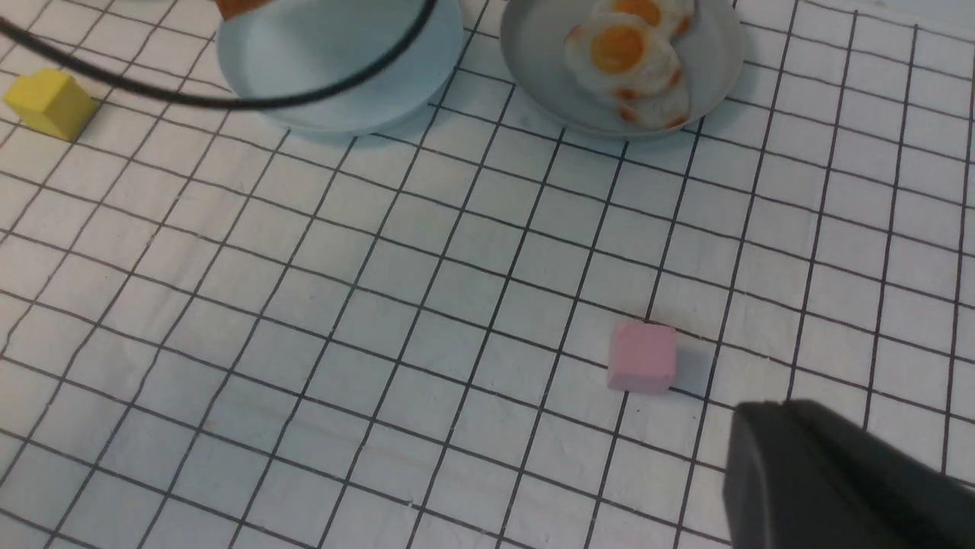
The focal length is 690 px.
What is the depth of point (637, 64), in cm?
51.8
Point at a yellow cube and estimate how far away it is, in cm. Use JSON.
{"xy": [46, 97], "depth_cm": 48.6}
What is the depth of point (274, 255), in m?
0.474
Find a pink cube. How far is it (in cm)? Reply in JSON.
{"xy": [644, 341], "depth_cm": 41.1}
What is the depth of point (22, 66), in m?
0.541
